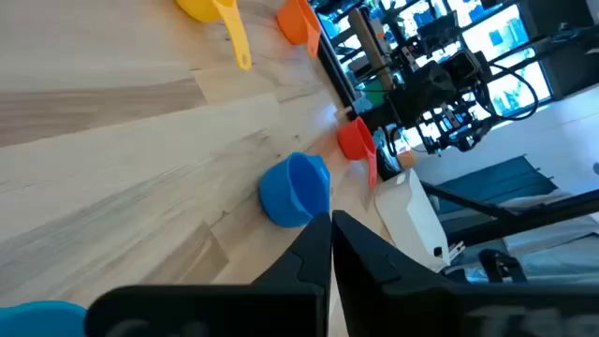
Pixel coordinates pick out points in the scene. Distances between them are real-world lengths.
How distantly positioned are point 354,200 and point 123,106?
0.423 m

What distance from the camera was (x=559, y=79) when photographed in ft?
11.043

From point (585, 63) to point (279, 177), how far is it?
14.528ft

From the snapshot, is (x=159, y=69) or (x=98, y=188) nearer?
(x=98, y=188)

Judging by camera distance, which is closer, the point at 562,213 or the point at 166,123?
the point at 166,123

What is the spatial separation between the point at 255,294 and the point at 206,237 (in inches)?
8.79

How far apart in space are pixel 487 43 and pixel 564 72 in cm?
86.7

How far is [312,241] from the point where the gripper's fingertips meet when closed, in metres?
0.031

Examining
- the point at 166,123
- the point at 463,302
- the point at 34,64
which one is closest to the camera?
the point at 463,302

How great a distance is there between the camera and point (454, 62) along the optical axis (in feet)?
1.975

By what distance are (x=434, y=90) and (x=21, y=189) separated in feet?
2.067

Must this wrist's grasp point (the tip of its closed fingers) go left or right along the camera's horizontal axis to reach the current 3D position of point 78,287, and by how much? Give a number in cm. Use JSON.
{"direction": "left", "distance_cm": 12.9}

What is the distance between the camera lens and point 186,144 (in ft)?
0.869

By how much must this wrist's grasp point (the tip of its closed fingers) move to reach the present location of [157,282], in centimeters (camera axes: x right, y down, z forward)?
(-10.4, 5.3, 8.6)

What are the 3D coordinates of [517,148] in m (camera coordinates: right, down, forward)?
(2.766, -0.292, 3.865)

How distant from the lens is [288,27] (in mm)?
584

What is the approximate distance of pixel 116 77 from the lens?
23.0 centimetres

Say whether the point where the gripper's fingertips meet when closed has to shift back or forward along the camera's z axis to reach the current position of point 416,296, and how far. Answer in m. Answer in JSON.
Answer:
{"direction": "back", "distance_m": 0.065}

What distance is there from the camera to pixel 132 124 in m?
0.225

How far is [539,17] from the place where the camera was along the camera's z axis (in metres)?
3.297

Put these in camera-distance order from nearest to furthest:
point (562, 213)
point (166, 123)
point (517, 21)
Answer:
point (166, 123)
point (562, 213)
point (517, 21)

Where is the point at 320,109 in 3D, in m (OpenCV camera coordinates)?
(0.036, -0.121, 0.603)

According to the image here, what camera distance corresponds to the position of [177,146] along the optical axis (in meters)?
0.255

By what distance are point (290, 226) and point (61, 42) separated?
24.3 centimetres

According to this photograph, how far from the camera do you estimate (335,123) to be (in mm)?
650

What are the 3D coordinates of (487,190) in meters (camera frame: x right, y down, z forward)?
(2.378, 0.251, 3.871)

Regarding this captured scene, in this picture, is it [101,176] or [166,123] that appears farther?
[166,123]
